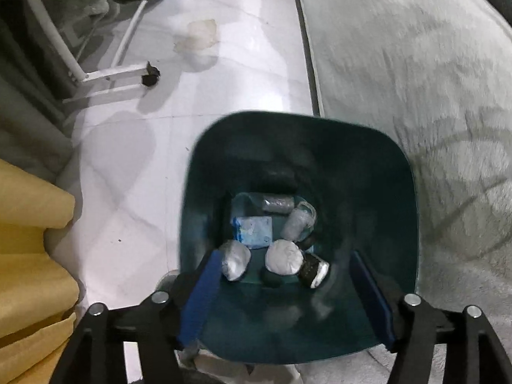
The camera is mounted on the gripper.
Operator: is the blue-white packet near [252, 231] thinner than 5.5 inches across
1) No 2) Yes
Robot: 2
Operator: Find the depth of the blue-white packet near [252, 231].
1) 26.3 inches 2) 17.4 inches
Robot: 2
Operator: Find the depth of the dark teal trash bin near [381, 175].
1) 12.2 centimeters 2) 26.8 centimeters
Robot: 2
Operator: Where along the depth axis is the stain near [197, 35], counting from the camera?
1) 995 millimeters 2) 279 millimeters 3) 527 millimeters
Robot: 3
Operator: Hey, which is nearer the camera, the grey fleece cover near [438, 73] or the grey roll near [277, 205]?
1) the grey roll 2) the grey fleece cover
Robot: 2
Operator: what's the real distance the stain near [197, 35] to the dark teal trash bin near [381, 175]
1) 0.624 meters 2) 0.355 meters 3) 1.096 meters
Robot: 1
